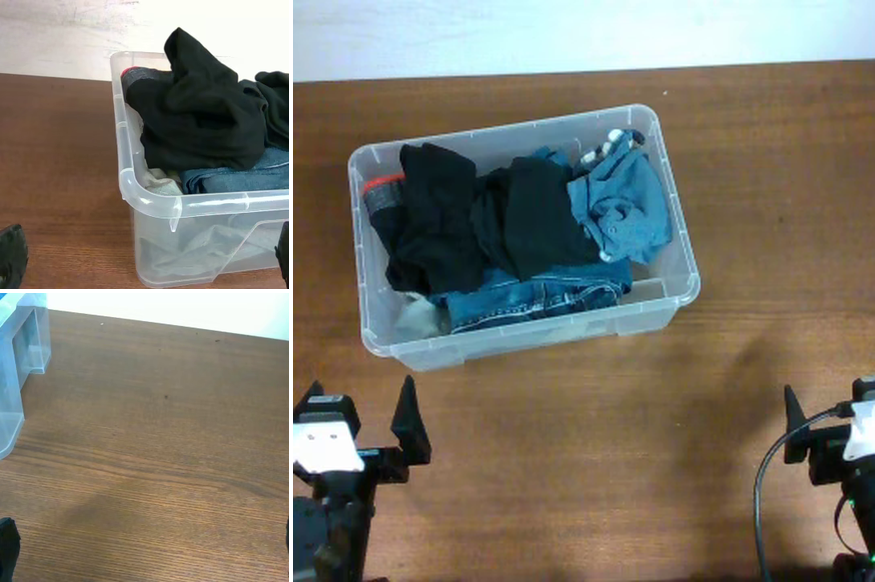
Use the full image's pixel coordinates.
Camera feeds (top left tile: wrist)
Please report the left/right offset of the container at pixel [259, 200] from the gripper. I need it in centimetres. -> right by 6.4
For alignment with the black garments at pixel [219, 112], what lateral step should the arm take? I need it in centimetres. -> right by 5.5
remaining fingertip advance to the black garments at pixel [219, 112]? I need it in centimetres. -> 14.1
